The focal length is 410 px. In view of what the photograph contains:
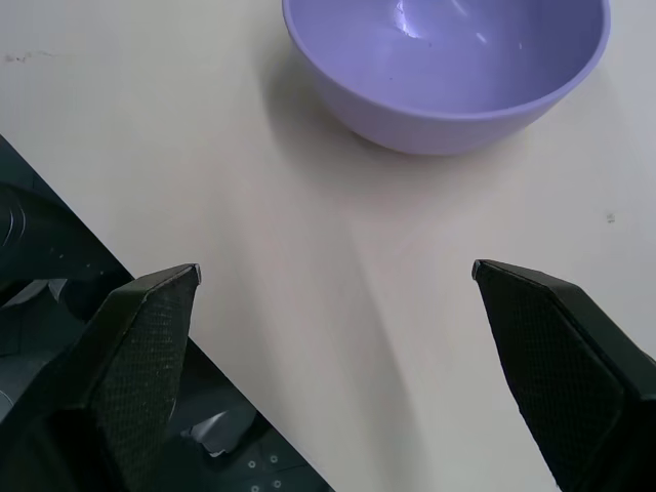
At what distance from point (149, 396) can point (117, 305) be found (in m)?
0.017

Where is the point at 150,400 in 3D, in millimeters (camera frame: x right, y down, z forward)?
(-30, 27, 71)

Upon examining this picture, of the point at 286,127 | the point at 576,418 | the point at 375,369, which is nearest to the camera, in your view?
the point at 576,418

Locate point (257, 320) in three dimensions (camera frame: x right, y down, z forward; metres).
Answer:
(-0.028, 0.033, 0.177)

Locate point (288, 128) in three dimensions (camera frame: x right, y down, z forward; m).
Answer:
(-0.017, -0.060, 0.209)

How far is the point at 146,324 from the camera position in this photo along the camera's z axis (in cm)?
7.2

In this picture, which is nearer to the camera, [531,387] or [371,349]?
[531,387]

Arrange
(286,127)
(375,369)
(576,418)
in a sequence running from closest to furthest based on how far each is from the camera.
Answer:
1. (576,418)
2. (375,369)
3. (286,127)

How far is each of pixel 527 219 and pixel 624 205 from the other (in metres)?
0.046

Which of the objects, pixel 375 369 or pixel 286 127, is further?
pixel 286 127

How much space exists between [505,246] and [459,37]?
122 millimetres

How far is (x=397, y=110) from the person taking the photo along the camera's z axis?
0.473ft

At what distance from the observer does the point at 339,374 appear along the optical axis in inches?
6.54

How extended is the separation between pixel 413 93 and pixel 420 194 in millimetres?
60

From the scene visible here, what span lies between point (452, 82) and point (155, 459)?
0.213 m

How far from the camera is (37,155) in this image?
211mm

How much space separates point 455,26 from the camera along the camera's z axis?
0.222 meters

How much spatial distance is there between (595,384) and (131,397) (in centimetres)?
7.3

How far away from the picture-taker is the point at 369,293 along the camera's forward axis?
17.7 centimetres

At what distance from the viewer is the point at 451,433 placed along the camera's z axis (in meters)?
0.152

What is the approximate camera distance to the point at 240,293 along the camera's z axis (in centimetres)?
18.1

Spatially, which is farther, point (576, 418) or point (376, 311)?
point (376, 311)

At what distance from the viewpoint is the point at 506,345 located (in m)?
0.088
